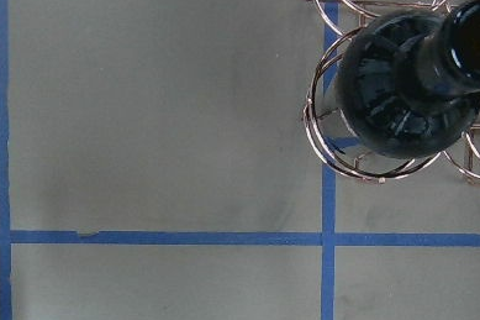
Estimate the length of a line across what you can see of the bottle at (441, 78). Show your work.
Physical span ≈ 6.5 cm
Endpoints: (372, 22), (479, 109)
Span in pixels = √((479 - 372)² + (109 - 22)²) = 138 px
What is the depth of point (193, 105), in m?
0.427
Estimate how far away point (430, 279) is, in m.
0.443
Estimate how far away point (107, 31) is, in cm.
42.1
